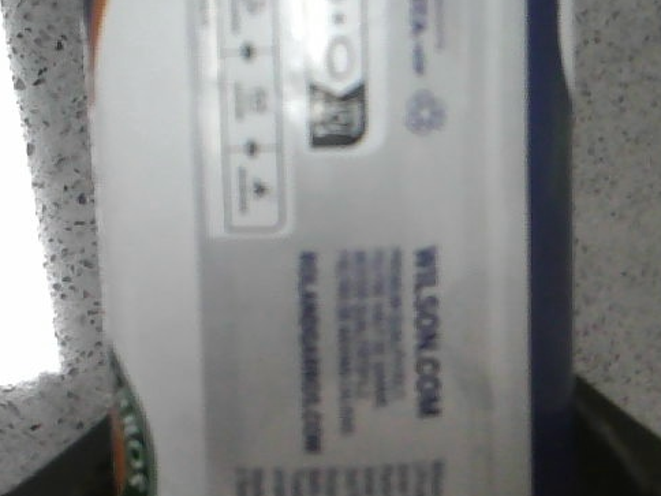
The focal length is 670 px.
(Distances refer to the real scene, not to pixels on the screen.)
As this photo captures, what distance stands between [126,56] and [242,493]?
0.045 m

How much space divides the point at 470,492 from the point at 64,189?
16.2cm

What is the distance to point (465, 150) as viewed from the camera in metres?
0.068

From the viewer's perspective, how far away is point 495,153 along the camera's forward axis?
0.226ft

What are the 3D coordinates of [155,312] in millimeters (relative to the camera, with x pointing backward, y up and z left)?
(-68, -6, 18)

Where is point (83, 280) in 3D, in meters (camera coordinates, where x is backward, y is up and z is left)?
(-0.197, -0.009, 0.071)

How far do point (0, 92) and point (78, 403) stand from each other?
0.092 metres

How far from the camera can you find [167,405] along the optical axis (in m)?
0.068

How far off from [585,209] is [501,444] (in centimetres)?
18.4

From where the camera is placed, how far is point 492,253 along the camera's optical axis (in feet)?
0.228

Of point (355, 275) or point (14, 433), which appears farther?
point (14, 433)

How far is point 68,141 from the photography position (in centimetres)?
19.8

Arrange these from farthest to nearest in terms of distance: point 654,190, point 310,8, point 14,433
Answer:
point 654,190 > point 14,433 > point 310,8

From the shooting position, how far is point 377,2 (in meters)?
0.066

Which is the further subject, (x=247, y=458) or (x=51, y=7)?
(x=51, y=7)

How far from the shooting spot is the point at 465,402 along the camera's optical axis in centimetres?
7.0

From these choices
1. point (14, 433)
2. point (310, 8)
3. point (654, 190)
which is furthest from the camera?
point (654, 190)

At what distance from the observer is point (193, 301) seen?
0.221 feet

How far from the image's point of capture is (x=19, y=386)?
193 mm

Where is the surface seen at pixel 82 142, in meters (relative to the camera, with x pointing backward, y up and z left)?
(-0.198, 0.031, 0.072)

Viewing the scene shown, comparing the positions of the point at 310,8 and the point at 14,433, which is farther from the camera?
the point at 14,433

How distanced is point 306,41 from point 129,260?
2.8 centimetres

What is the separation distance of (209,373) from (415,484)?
2.4cm
